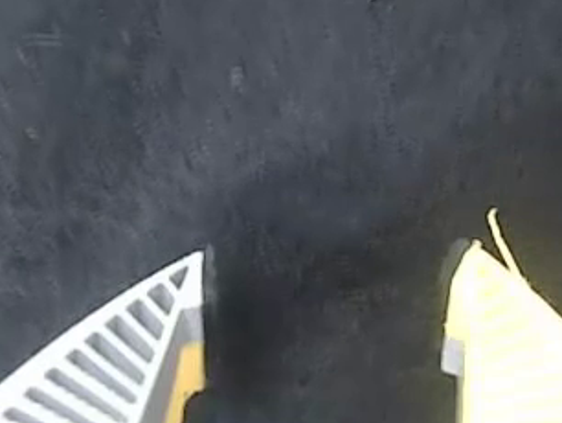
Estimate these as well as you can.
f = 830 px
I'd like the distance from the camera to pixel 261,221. Pixel 261,221 sits about 127 mm away.
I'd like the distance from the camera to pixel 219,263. Pixel 219,263 sits about 127 mm away.
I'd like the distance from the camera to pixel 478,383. Pixel 478,383 sits about 101 mm away.
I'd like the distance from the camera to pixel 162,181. Pixel 162,181 sits about 125 mm away.
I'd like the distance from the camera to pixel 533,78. Pixel 533,78 sits about 125 mm away.
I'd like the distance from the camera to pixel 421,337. Pixel 421,337 sits about 130 mm away.
